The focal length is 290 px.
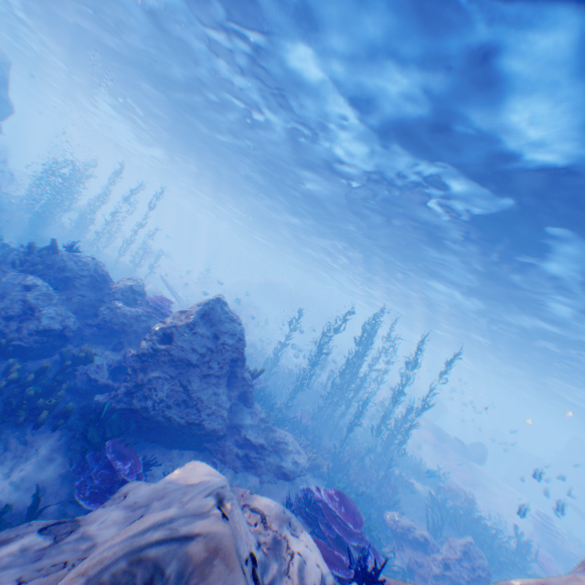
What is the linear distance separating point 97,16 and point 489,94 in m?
17.9

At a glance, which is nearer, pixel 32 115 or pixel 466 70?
pixel 466 70

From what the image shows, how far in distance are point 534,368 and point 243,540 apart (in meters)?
34.3

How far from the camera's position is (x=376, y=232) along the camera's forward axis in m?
19.0

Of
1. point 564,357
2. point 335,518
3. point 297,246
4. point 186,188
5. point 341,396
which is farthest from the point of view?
point 186,188

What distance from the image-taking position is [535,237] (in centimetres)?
1114

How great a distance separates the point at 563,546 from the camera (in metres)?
18.0

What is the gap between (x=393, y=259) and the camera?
2169cm

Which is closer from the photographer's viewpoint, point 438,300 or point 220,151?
point 220,151

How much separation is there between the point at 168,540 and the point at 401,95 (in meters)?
11.0

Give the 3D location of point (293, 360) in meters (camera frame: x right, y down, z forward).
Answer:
(0.17, 8.57, 36.81)

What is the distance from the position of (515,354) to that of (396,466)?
648 inches

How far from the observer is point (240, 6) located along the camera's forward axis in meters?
9.07

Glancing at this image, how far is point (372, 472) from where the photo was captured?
16125 millimetres

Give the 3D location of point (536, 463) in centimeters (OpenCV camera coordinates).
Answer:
(3037, 2137, 3647)

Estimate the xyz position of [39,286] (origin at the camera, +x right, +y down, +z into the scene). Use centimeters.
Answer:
(-711, -17, 823)

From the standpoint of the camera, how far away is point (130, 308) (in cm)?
1000

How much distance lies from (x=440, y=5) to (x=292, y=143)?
9072 millimetres

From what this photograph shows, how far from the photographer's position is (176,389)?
746cm

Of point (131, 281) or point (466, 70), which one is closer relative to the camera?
point (466, 70)

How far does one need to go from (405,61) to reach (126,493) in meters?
11.3

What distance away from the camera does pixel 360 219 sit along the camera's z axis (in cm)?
1856

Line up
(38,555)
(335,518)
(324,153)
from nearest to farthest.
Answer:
(38,555), (335,518), (324,153)
